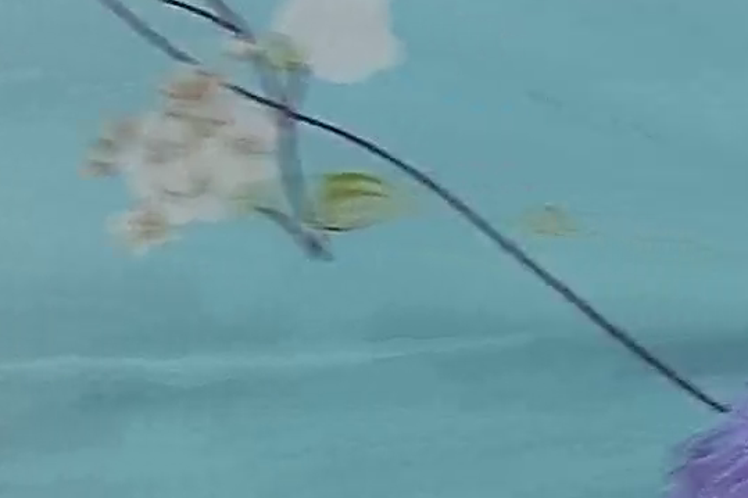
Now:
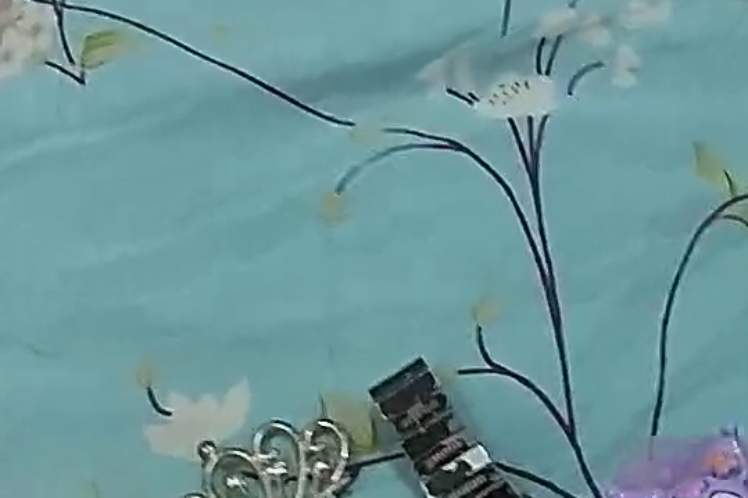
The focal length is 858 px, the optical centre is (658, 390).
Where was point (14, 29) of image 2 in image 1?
[215, 140]
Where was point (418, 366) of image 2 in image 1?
out of view
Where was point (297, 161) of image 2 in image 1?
[670, 479]
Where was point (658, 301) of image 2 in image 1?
out of view
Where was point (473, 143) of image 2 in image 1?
out of view
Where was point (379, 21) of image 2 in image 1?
out of view
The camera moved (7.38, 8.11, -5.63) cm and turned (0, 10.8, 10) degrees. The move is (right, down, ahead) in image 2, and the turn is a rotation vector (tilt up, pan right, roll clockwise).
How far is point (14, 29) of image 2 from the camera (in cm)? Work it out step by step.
Match in image 1: (215, 140)
Lens distortion: too large to triangulate
Depth by eye ≈ 19.8 cm
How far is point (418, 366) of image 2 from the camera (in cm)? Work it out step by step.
Match in image 1: out of view, so can't triangulate
Depth by eye ≈ 18.5 cm
